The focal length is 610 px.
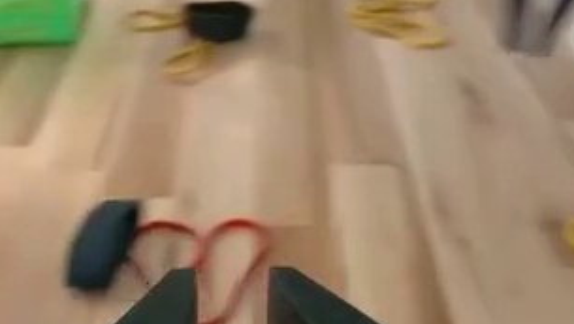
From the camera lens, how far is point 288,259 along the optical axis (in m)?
0.30

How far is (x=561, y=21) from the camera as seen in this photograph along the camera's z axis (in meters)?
0.29

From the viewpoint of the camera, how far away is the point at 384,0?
0.52 metres

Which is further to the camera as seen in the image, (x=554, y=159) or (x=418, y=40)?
(x=418, y=40)

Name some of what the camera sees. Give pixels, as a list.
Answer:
- black band [100, 245]

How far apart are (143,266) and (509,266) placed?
17.2 cm

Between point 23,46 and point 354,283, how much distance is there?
317mm

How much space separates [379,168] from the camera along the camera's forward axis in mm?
355

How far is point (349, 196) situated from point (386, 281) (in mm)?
59

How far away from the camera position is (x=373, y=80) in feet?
1.40

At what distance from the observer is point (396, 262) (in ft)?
0.99

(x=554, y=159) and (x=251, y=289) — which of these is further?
(x=554, y=159)

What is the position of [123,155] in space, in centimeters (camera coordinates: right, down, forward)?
(-9.8, -0.4, 35.3)

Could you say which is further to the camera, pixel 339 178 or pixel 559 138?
pixel 559 138

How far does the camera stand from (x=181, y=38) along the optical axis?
461mm

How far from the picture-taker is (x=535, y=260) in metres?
0.31

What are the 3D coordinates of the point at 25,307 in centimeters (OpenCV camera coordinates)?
(-12.1, 6.8, 26.4)

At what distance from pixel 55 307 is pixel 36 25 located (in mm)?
250
